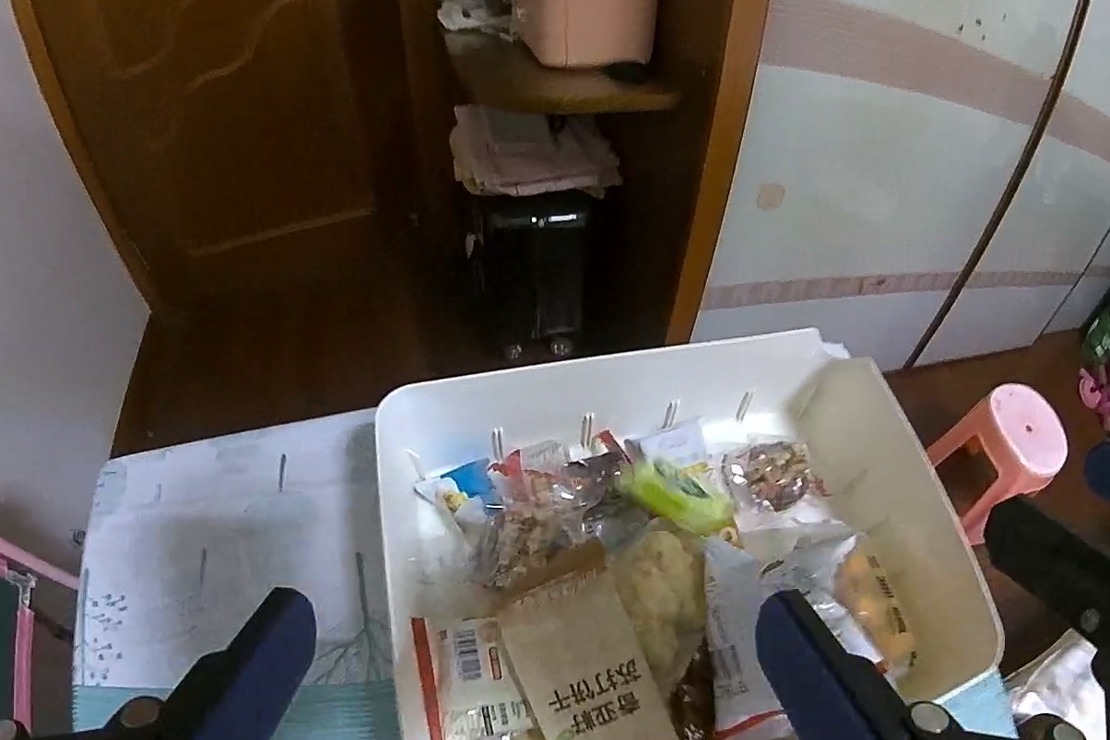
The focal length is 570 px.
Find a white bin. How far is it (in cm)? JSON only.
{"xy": [949, 553], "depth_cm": 26.4}
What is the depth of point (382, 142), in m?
1.185
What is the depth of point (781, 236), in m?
0.847
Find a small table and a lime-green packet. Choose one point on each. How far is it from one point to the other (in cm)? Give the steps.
Small table: pixel (230, 553), depth ≈ 35.4 cm
Lime-green packet: pixel (672, 493), depth ≈ 32.1 cm
Gap in the image plane ≈ 29.7 cm
Depth gap = 35.4 - 32.1 = 3.3 cm
Distance = √(gap in the image plane² + depth gap²) = √(29.7² + 3.3²) = 29.9 cm
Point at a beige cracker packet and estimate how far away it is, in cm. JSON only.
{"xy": [594, 700], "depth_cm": 24.8}
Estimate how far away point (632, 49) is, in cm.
67.6
